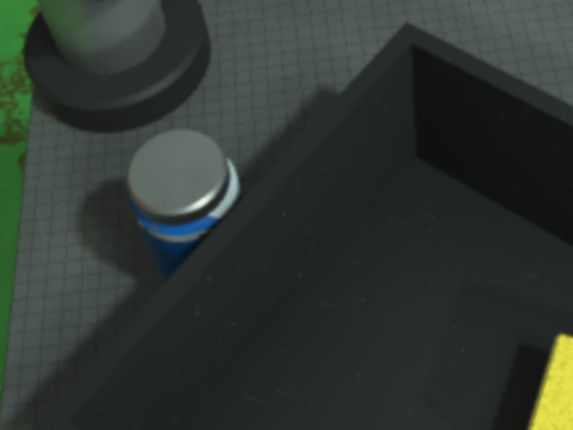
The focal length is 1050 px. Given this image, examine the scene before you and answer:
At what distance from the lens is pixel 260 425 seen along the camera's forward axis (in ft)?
2.012

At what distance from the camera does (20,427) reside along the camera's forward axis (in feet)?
2.080

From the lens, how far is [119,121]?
0.725 m

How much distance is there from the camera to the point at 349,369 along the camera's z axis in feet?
2.046

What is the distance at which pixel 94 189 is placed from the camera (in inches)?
28.20

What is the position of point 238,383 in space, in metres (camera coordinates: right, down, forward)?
(-0.028, 0.098, 0.628)

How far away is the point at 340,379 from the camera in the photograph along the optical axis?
2.038ft

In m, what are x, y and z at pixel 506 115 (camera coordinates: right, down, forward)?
(0.124, -0.056, 0.586)

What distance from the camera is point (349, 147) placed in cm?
60.1

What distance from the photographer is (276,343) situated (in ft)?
2.092

